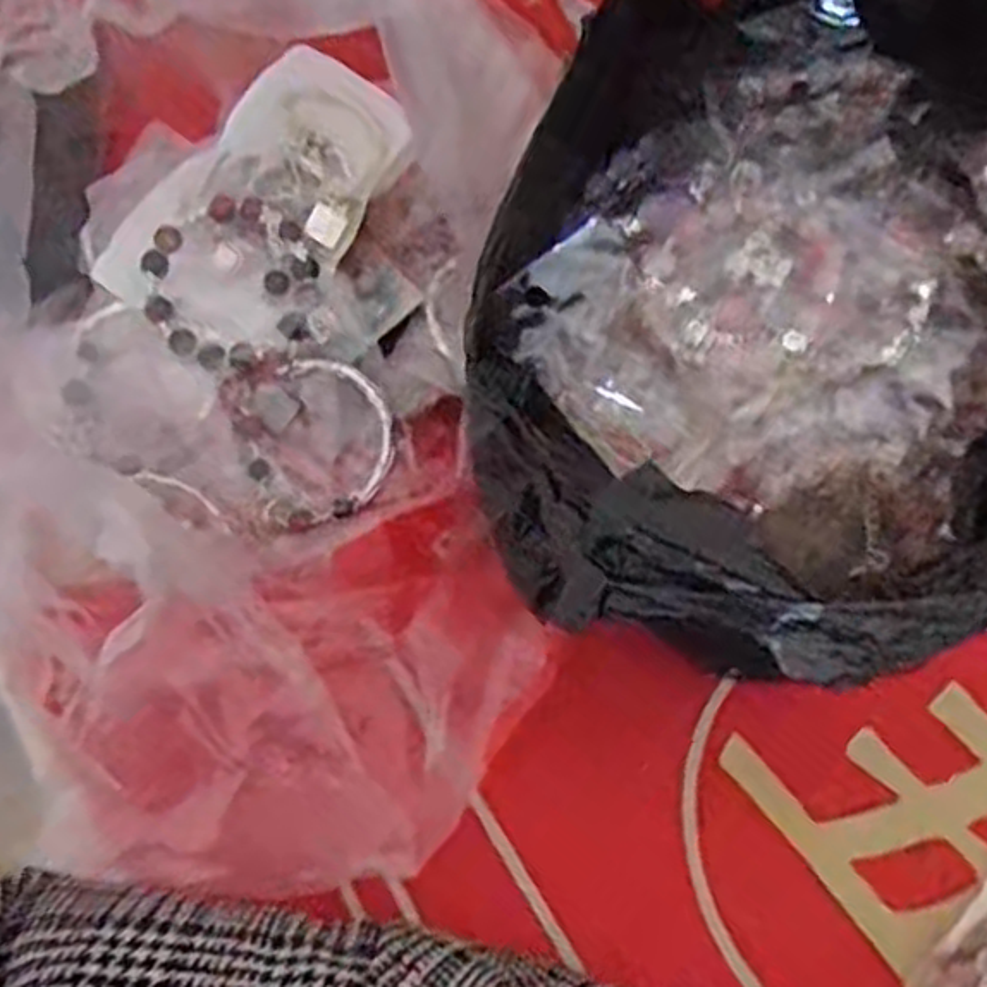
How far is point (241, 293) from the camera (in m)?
0.339
